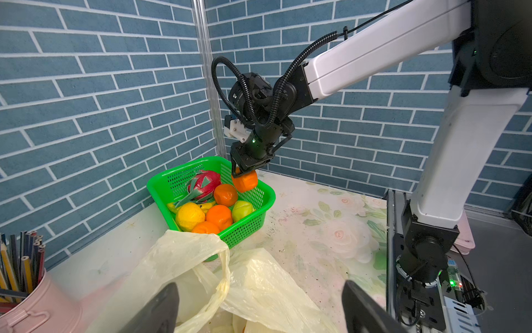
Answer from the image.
The forward offset of the green fruit at <242, 208> from the gripper's fingertips along the approach axis is 35 cm.
The TCP must translate sideways to align with the green fruit at <242, 208>, by 4 cm left.
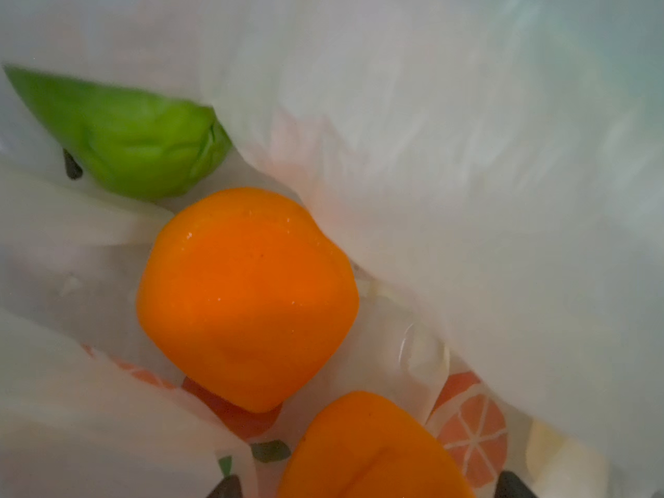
The forward offset of the green fruit at <148, 143> from the gripper's fingertips along the approach axis is 5 cm.
The TCP must translate sideways to align with the green fruit at <148, 143>, by 6 cm left.
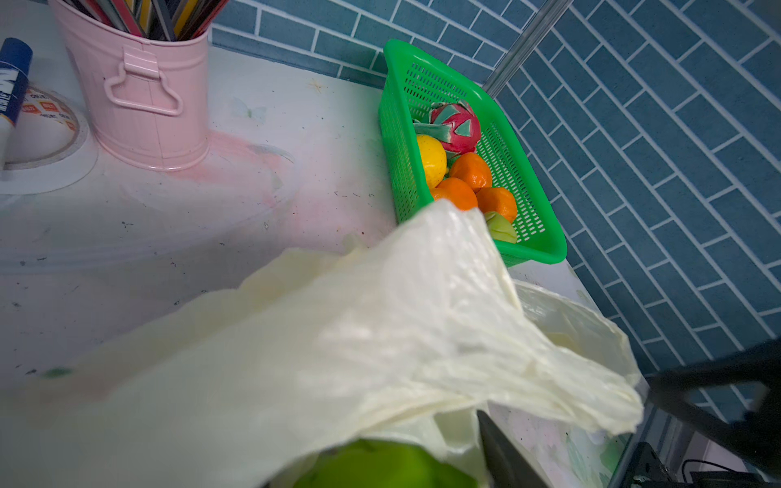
The forward offset of the pink pencil cup from the gripper's fingertips along the approach axis is 18 cm.
The TCP must translate sideways to align with the pink pencil cup, by 17 cm left.
